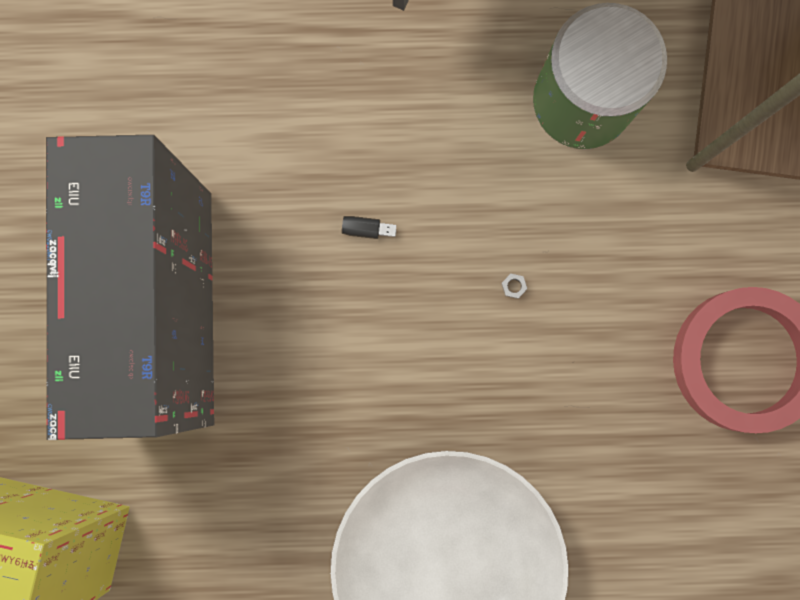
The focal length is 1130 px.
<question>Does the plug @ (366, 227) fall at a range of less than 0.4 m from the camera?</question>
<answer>no</answer>
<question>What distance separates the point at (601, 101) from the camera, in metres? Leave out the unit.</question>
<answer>0.718</answer>
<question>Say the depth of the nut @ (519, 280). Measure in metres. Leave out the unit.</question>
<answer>0.811</answer>
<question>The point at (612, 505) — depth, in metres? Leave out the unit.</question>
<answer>0.808</answer>
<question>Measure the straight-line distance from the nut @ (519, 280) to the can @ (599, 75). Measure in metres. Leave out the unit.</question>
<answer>0.164</answer>
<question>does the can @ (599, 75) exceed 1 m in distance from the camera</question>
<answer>no</answer>
